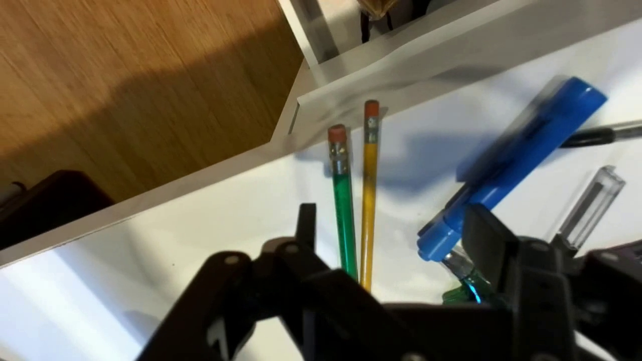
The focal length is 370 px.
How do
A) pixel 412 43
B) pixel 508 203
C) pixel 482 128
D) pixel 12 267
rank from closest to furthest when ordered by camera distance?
pixel 482 128 → pixel 508 203 → pixel 12 267 → pixel 412 43

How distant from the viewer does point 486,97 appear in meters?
0.18

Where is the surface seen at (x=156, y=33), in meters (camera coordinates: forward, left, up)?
(0.873, 0.396, 0.356)

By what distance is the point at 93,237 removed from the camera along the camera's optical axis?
24.1 centimetres

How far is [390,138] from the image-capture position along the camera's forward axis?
19.6 cm

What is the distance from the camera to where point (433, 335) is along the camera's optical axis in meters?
0.09

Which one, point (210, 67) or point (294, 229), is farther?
point (210, 67)

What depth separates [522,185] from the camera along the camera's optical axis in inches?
8.05

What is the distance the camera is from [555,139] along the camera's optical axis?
17.0 cm

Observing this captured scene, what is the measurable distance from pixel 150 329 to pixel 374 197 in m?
0.21

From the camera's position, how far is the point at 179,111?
3.208 feet

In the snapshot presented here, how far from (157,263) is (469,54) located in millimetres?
255

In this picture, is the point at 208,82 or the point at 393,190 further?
the point at 208,82

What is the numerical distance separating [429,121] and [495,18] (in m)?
0.19

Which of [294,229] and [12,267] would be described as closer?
[294,229]

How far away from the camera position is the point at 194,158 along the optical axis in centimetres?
105.4

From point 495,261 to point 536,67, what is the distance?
0.325ft

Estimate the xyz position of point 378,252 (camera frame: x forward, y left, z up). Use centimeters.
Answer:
(23.4, -3.5, -4.4)

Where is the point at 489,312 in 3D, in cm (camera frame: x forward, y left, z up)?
(9.4, -4.2, -3.3)

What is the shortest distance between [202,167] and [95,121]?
0.996ft

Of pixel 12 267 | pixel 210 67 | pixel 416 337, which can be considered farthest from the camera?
pixel 210 67

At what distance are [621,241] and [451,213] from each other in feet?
0.36

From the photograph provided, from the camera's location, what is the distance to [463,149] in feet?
0.64
